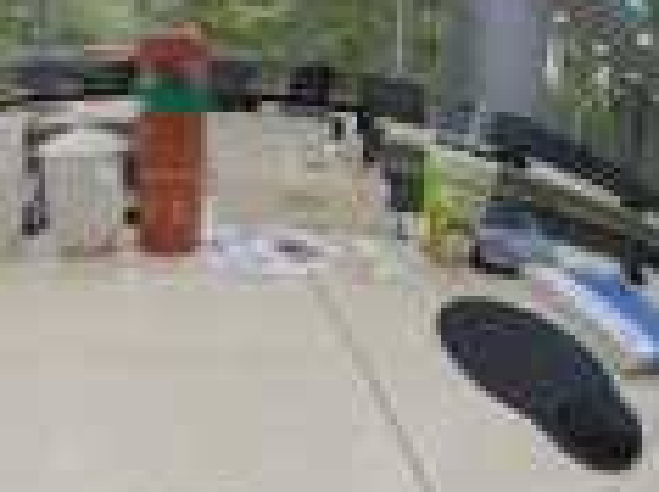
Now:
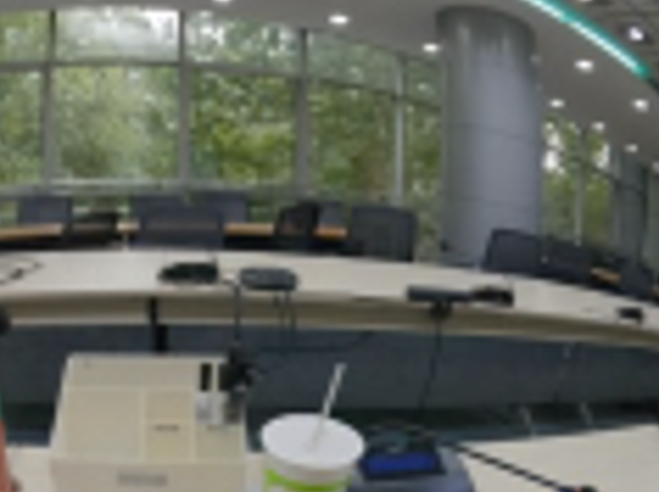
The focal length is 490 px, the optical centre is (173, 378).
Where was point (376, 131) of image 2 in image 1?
[371, 19]
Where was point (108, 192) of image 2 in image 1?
[107, 62]
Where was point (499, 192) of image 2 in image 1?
[504, 82]
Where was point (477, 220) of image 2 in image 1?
[481, 104]
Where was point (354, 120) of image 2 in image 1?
[348, 7]
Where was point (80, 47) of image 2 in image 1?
out of view
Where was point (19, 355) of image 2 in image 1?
hidden
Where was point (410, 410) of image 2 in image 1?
hidden
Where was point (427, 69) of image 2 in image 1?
out of view
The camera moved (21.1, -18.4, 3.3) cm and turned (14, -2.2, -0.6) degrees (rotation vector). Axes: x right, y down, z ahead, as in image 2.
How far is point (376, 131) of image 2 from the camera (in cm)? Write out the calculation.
Same point in image 1: (371, 19)
Lens distortion: too large to triangulate
Depth by eye ≈ 467.4 cm
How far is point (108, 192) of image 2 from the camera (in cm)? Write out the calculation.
Same point in image 1: (107, 62)
Lens distortion: too large to triangulate
Depth by eye ≈ 477.6 cm
